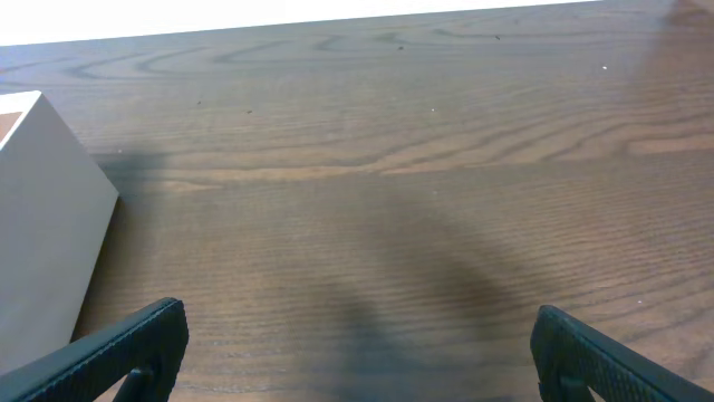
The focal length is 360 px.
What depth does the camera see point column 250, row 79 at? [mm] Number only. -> 439
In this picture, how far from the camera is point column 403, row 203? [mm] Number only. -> 292
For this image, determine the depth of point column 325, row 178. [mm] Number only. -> 317
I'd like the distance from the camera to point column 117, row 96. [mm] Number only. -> 429
